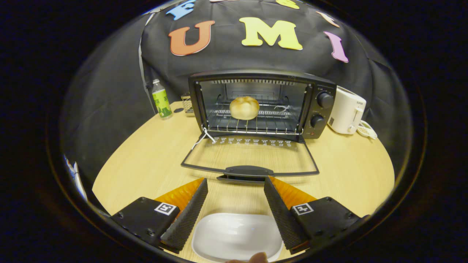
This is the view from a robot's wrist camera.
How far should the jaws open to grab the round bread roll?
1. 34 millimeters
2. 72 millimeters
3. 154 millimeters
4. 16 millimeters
2
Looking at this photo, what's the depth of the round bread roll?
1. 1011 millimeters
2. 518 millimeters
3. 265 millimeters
3
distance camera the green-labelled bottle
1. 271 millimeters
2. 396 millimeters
2
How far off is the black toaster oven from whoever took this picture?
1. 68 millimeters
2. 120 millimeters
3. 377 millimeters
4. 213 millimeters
4
